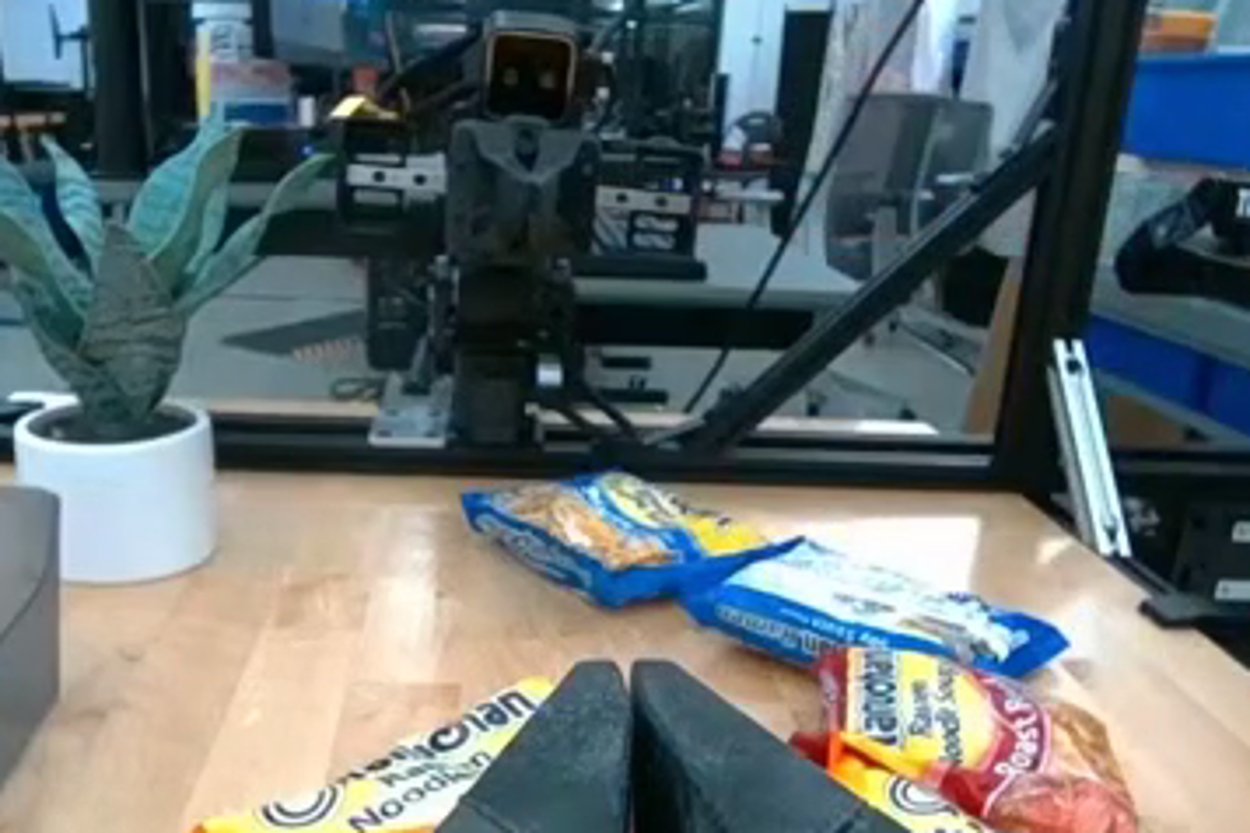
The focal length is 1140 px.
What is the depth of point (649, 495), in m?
0.646
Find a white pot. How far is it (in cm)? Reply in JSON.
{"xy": [134, 488], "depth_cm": 56.6}
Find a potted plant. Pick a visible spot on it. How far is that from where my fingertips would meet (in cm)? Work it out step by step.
Where the fingertips would meet: at (632, 731), depth ≈ 11.0 cm
Potted plant: at (117, 281), depth ≈ 53.3 cm
Ahead = object depth - fingertip depth = 53.3 - 11.0 = 42.3 cm
Right of the fingertips ≈ -20.3 cm
Down from the fingertips ≈ -13.8 cm
Total distance = sqrt(ahead^2 + right^2 + down^2) = sqrt(42.3^2 + (-20.3)^2 + (-13.8)^2) = 48.9 cm
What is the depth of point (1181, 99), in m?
2.349
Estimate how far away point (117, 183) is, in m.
1.104
